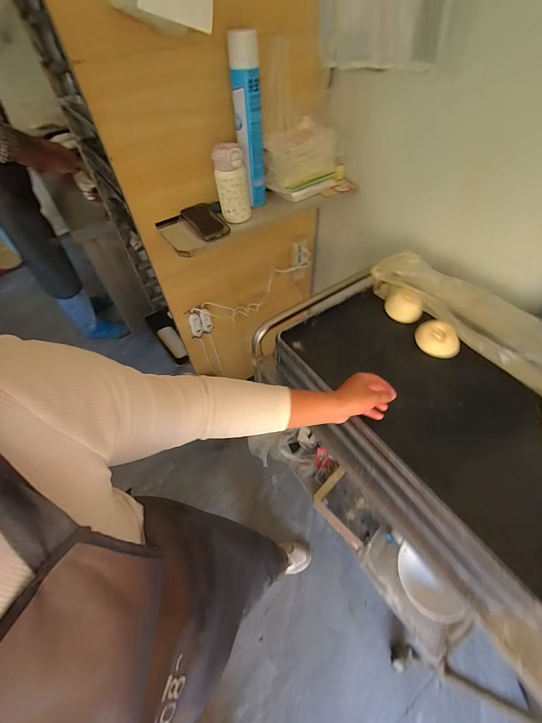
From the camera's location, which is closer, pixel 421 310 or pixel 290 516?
pixel 421 310

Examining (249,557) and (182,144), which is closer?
(249,557)

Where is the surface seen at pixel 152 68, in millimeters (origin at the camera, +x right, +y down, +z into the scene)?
(-227, -559, 577)

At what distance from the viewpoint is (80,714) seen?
168 millimetres

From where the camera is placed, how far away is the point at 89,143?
0.869 metres

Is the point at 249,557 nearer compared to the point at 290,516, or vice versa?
the point at 249,557

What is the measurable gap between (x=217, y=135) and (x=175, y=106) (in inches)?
4.13

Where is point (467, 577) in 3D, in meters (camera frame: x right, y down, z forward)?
(0.302, 0.330, 0.464)

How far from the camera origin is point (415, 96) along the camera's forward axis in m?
0.759

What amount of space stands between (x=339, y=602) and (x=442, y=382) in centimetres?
88.3

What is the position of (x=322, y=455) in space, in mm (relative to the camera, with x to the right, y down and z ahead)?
(168, 305, 985)

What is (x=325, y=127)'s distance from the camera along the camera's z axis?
796mm

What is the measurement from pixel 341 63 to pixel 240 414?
2.814ft

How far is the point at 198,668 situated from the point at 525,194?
1373 mm

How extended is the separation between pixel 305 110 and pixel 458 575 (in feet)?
3.351

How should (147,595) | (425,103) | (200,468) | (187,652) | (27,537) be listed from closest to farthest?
(27,537), (147,595), (187,652), (425,103), (200,468)

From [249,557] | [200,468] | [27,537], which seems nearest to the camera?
[27,537]

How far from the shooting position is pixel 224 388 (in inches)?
16.13

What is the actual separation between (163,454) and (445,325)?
45.46 inches

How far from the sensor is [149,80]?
1.962ft

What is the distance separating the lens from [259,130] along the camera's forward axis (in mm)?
723

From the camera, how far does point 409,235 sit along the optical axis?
3.678 ft

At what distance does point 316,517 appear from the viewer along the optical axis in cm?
114.8
